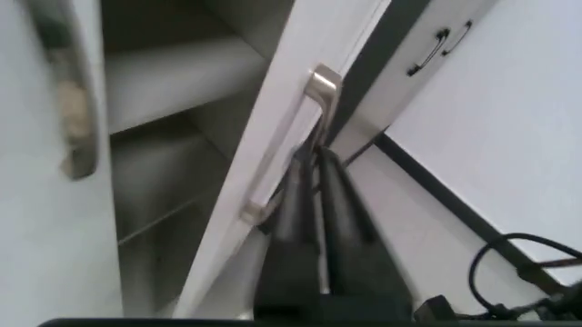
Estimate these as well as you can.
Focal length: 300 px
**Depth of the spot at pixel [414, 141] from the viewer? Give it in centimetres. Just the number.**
119.7

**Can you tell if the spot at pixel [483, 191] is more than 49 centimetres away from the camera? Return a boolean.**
true

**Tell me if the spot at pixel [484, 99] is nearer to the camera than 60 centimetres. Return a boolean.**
false

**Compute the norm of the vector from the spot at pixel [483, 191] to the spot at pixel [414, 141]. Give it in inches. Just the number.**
12.4

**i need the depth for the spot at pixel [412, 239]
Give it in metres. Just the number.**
1.131

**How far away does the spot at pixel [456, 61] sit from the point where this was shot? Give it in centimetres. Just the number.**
100.1

